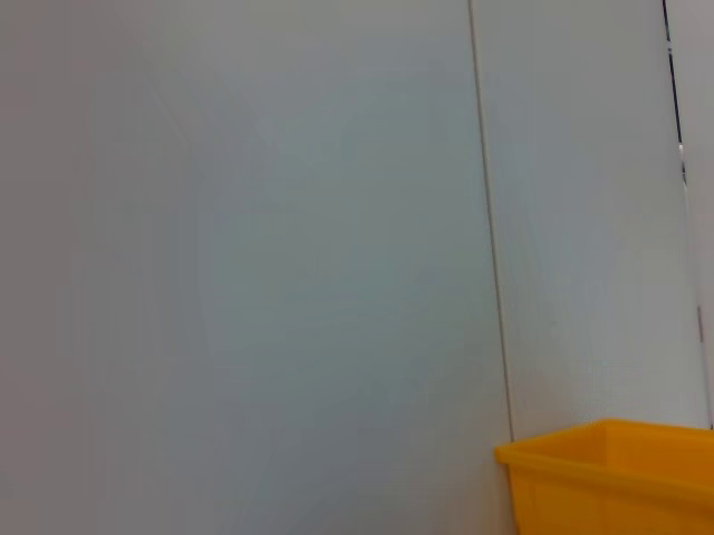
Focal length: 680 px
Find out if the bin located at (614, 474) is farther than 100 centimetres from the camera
No

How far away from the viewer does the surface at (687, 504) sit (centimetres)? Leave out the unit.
41.5

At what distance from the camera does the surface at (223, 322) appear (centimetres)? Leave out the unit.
39.2

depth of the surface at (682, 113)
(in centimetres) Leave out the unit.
84.2

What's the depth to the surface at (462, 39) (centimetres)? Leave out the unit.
56.5

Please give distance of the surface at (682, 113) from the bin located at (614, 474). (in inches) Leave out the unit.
22.0

